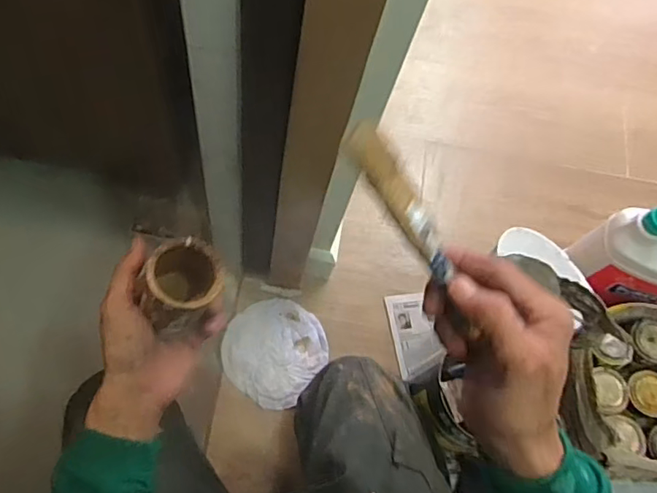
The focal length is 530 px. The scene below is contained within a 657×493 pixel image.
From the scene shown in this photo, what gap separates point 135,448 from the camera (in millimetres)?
391

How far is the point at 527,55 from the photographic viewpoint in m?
1.308

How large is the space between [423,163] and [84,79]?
685 mm

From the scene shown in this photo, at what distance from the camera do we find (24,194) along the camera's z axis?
0.984 meters

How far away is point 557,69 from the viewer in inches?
50.97

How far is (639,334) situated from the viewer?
0.964 m

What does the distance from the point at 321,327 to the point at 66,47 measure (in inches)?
23.58

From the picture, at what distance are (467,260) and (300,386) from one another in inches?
24.62

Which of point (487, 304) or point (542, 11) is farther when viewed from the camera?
point (542, 11)

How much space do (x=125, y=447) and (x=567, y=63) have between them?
127.3cm

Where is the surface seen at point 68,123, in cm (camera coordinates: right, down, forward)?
(-42.5, -19.9, 83.1)

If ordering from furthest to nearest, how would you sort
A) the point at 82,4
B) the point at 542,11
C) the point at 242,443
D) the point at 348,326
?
the point at 542,11, the point at 348,326, the point at 242,443, the point at 82,4

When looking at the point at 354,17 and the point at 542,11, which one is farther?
the point at 542,11

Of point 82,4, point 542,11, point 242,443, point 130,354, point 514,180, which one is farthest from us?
point 542,11

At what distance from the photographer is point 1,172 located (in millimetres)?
993

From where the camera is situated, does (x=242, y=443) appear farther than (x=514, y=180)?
No

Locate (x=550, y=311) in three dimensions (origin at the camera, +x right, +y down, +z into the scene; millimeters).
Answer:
(125, 39, 325)

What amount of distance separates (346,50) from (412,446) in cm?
48.9

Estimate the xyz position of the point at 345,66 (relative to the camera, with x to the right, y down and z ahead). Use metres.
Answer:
(0.011, -0.150, 0.461)

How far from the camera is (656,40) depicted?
133.4 cm

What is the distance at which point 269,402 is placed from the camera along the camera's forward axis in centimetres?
89.7

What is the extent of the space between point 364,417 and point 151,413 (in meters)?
0.388

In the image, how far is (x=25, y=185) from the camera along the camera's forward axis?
98.9cm
